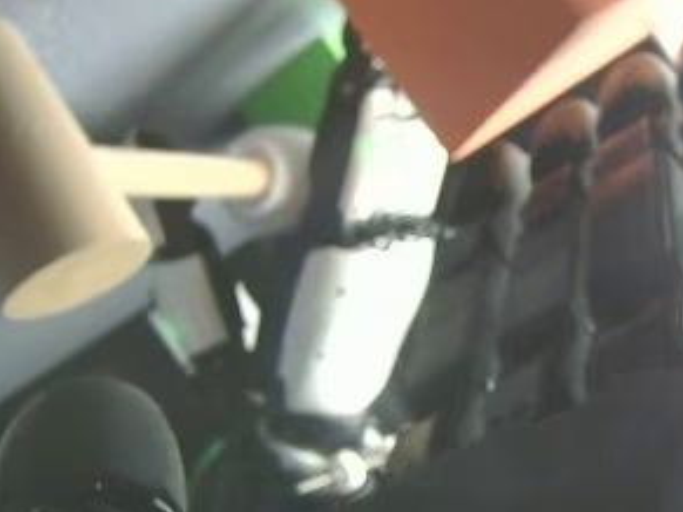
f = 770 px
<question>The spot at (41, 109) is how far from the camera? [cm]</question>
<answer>Maybe 22.3 centimetres.</answer>
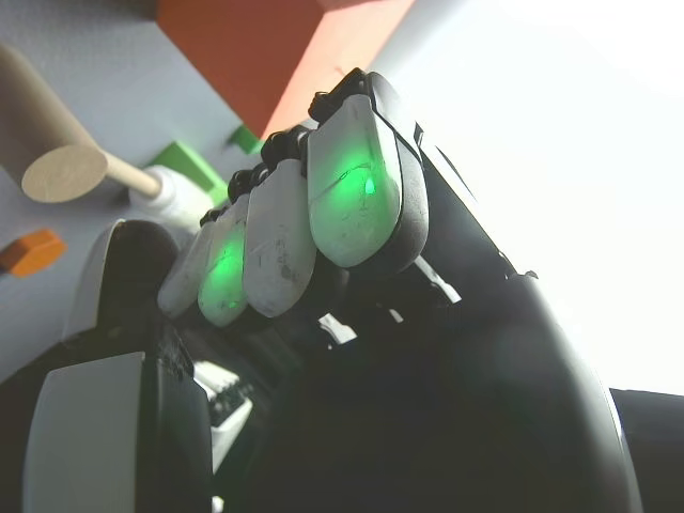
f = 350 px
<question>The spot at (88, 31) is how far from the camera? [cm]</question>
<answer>Maybe 19.9 centimetres.</answer>
